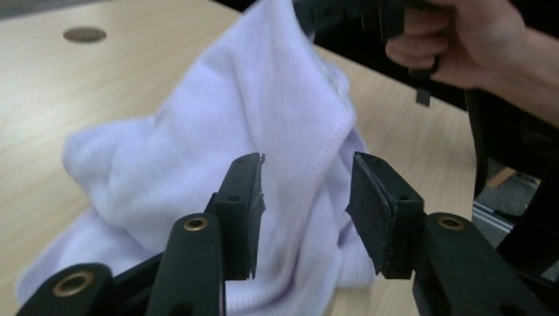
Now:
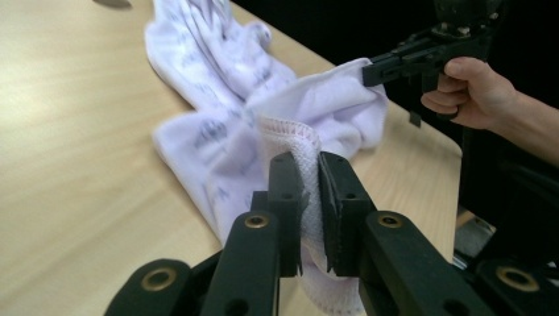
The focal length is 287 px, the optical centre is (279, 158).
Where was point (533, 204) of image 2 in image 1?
out of view
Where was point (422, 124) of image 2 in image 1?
[432, 101]
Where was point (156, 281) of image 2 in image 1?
on the gripper
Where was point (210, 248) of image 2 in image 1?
hidden
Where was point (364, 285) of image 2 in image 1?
on the gripper
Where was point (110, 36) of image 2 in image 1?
[88, 75]
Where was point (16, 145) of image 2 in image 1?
out of view
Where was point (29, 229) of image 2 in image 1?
out of view
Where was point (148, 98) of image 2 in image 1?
hidden
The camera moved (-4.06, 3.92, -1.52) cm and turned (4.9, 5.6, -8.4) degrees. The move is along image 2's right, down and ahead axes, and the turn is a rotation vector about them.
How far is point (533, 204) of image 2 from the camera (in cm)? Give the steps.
In image 1: out of view, so can't triangulate
Depth ≈ 38.4 cm
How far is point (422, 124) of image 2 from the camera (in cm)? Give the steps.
In image 1: (432, 101)
Lens distortion: small
Without the rotation = (432, 101) rotated by (-4.9, -5.6, 8.4) degrees = (401, 148)
Parallax in y = 148 − 124 = 24 px
Pixels from centre = 148 − 158 = -10 px
Depth = (focal length × move down − pixels from centre × move ahead) / parallax = (287 × 3.92 − (-10) × (-1.52)) / 24 = (1125.04 − 15.2) / 24 = 1109.84 / 24 = 46.2 cm
